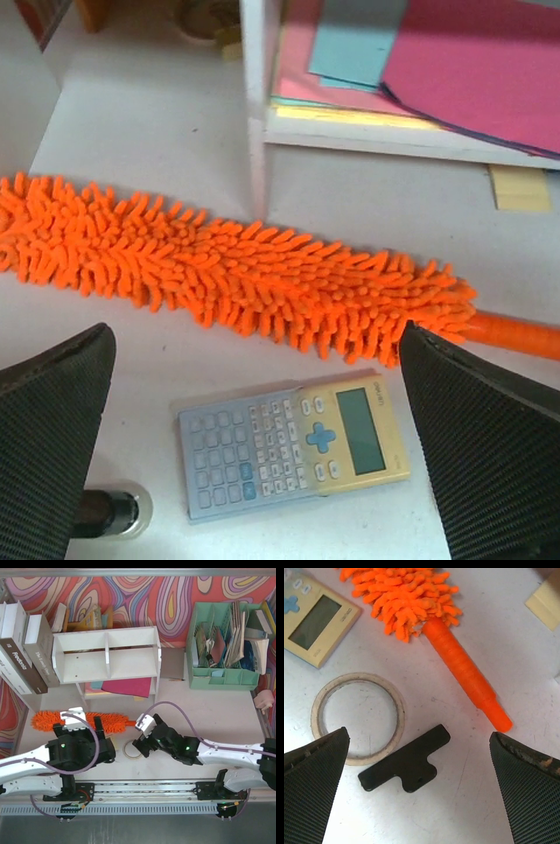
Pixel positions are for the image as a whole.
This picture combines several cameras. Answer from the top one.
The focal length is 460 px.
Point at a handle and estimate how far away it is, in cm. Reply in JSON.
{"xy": [548, 342], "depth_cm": 34.5}
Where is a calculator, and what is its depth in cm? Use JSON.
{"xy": [291, 442], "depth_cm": 33.5}
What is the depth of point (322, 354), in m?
0.369
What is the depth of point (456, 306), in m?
0.346
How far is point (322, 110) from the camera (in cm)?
31.7
